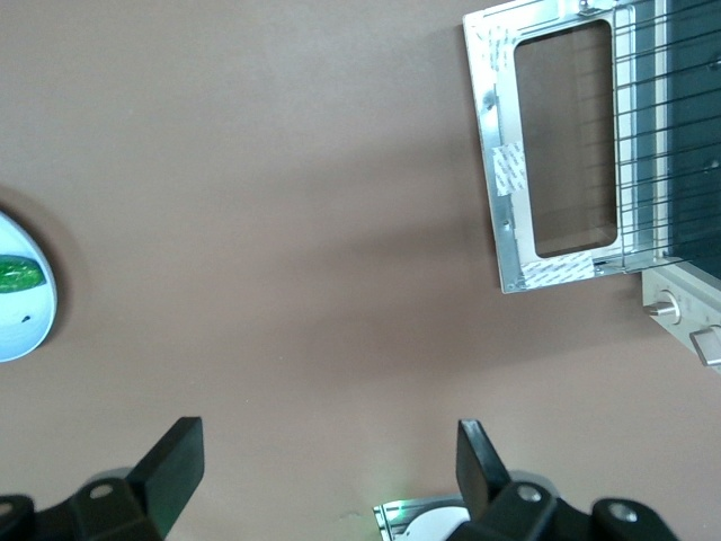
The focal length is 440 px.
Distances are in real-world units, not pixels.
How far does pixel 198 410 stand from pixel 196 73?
43.8 cm

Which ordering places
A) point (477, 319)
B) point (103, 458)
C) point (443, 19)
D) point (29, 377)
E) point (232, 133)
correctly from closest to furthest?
point (443, 19)
point (232, 133)
point (477, 319)
point (29, 377)
point (103, 458)

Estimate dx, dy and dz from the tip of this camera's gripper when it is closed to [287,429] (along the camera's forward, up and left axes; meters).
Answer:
(0.464, -0.174, 0.101)

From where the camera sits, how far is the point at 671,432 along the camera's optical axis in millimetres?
606

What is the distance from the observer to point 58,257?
52.8 cm

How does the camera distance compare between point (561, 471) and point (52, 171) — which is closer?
point (52, 171)

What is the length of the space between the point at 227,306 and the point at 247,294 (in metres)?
0.032

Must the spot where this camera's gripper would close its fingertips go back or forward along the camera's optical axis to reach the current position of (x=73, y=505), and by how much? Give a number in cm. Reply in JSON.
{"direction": "back", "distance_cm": 6.4}

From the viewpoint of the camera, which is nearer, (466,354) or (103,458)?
(466,354)

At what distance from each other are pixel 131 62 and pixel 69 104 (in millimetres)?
86

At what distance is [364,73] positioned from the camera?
0.446 meters

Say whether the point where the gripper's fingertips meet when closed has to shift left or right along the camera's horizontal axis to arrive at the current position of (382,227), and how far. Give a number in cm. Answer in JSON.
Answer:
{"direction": "right", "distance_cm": 2.9}

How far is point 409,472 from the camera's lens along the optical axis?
644 mm

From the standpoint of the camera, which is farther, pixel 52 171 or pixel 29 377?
pixel 29 377

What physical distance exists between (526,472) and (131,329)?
23.38 inches

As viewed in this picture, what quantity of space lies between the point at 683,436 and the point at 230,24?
779 mm

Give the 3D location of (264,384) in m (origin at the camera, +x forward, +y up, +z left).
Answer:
(0.591, -0.155, 0.138)

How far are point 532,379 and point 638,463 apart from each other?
228 mm

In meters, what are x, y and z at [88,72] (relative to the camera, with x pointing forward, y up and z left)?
(0.450, 0.208, 0.290)

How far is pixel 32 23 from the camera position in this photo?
43.5 cm

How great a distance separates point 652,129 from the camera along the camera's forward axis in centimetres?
41.7

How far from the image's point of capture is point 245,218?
505 mm

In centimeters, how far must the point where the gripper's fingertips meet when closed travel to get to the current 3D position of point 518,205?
36.5

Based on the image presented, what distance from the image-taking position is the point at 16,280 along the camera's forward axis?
1.674 feet

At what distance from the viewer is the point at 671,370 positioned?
1.865 ft

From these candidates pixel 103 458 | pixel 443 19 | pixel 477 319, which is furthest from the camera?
pixel 103 458

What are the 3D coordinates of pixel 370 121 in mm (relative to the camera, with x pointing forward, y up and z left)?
(463, 160, -5)
